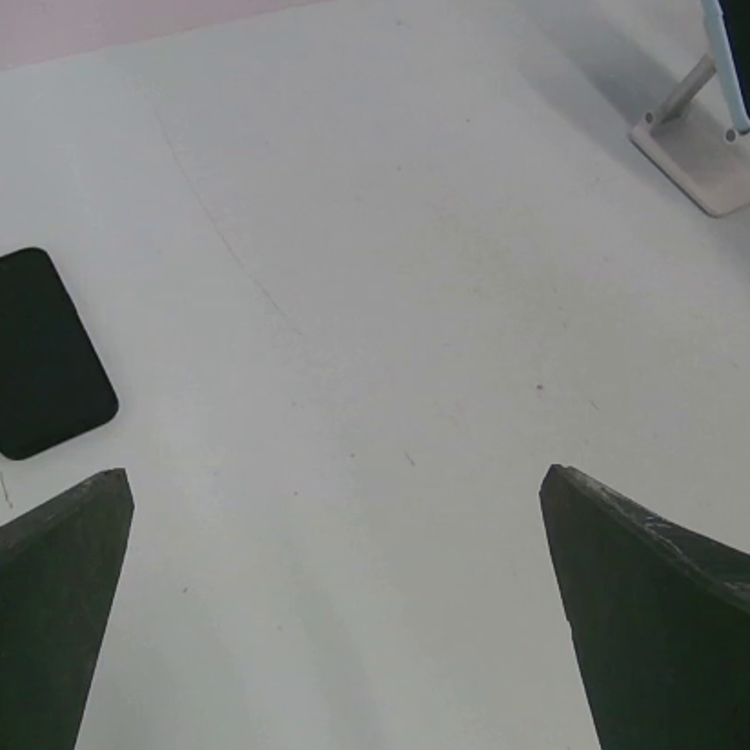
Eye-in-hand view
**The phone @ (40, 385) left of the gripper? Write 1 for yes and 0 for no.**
1

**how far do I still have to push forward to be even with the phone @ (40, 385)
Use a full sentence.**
The forward distance from the fingertips along the tool axis to the phone @ (40, 385) is 20.4 cm.

